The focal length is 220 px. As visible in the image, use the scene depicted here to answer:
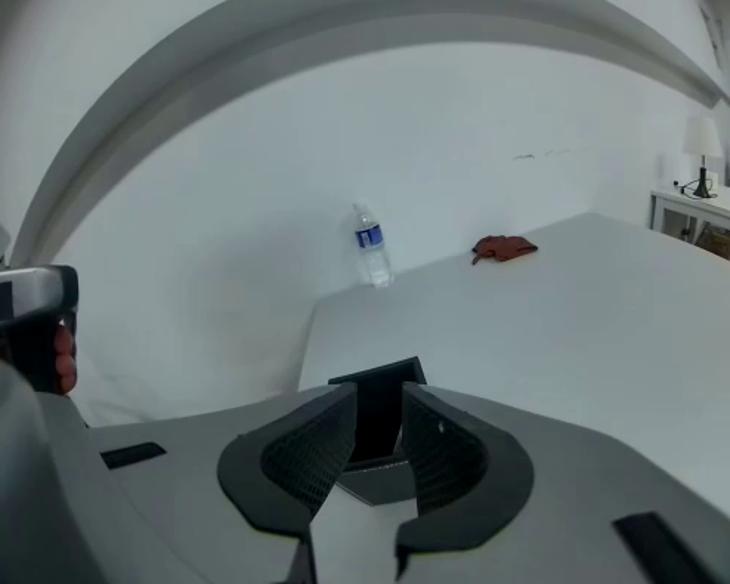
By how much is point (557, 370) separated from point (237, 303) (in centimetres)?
75.7

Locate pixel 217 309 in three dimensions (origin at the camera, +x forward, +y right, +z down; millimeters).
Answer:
(629, -461, 61)

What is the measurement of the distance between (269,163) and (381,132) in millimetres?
270

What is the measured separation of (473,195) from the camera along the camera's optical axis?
516mm

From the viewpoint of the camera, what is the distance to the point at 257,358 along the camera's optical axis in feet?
2.407

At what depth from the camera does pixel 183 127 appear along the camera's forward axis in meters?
0.376

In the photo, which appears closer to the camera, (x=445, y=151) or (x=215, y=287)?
(x=445, y=151)

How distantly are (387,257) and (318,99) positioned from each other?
409 millimetres

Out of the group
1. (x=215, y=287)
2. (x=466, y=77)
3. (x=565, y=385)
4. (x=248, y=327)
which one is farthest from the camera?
(x=248, y=327)

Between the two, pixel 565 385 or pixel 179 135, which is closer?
pixel 565 385

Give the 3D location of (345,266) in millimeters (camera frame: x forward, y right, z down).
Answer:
(590, -53, -67)

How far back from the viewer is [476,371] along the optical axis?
29.7 centimetres

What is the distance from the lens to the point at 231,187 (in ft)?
1.526

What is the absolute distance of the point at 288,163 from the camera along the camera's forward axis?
1.487ft

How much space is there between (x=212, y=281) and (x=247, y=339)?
22.2cm

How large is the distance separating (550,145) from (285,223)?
2.528 ft

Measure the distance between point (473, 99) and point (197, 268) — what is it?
0.866 metres

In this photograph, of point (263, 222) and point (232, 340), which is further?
point (232, 340)

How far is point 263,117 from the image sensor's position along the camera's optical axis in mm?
395

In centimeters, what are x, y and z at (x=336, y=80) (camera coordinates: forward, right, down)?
(36.9, -6.5, -46.2)

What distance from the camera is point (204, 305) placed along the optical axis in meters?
0.620

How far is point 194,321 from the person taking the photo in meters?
0.647

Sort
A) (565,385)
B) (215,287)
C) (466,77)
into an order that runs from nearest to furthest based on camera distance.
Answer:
(565,385), (466,77), (215,287)
